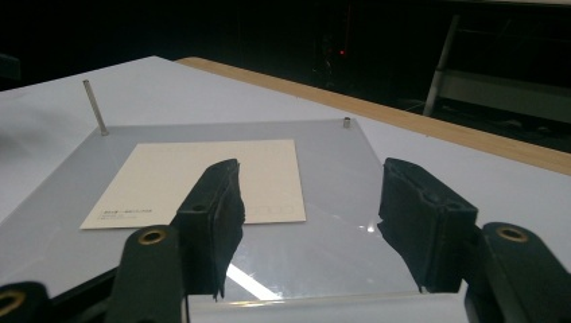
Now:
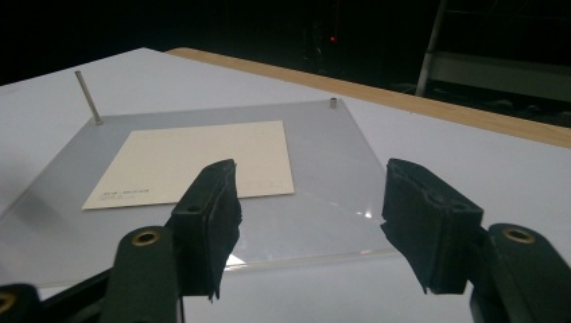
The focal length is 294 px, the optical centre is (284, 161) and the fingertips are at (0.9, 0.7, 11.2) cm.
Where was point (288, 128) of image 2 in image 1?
[300, 148]
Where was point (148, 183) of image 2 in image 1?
[152, 202]
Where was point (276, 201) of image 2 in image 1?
[287, 228]
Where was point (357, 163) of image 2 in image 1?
[372, 190]
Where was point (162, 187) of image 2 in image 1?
[166, 208]
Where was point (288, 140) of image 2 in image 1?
[300, 161]
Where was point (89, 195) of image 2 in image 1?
[88, 213]
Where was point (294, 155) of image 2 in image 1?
[306, 178]
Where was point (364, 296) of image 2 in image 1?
out of view
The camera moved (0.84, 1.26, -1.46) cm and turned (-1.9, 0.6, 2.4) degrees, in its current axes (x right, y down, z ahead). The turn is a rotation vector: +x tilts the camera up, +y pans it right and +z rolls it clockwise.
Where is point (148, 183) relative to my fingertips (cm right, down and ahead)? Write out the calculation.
Same point in image 1: (152, 202)
Lens distortion: small
Without the rotation = (152, 202) rotated by (1.9, -0.6, -2.4) degrees = (151, 198)
Disparity in y = 198 - 183 = 15 px
Pixels from centre = 198 - 161 = 37 px
Depth = (focal length × move down - pixels from centre × move ahead) / disparity = (294 × 1.26 - 37 × (-1.46)) / 15 = (370.44 - (-54.02)) / 15 = 424.46 / 15 = 28.3 cm
Right of the camera = (x - centre x) × depth / focal length = (148 - 284) × 28.3 / 294 = -13.1 cm
Down from the camera = (y - centre y) × depth / focal length = (183 - 161) × 28.3 / 294 = 2.1 cm
From the fingertips = (right, down, depth) - fingertips = (-13.1, 2.1, 28.3) - (0.9, 0.7, 11.2) = (-14.0, 1.4, 17.1) cm
Would the fingertips close on that exact spot? no
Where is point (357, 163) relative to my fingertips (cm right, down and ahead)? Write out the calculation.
Same point in image 1: (372, 190)
Lens distortion: small
Without the rotation = (372, 190) rotated by (1.9, -0.6, -2.4) degrees = (369, 176)
Disparity in y = 176 - 163 = 13 px
Pixels from centre = 176 - 161 = 15 px
Depth = (focal length × move down - pixels from centre × move ahead) / disparity = (294 × 1.26 - 15 × (-1.46)) / 13 = (370.44 - (-21.9)) / 13 = 392.34 / 13 = 30.2 cm
Right of the camera = (x - centre x) × depth / focal length = (357 - 284) × 30.2 / 294 = 7.5 cm
Down from the camera = (y - centre y) × depth / focal length = (163 - 161) × 30.2 / 294 = 0.2 cm
From the fingertips = (right, down, depth) - fingertips = (7.5, 0.2, 30.2) - (0.9, 0.7, 11.2) = (6.6, -0.5, 19.0) cm
Would the fingertips close on that exact spot? no
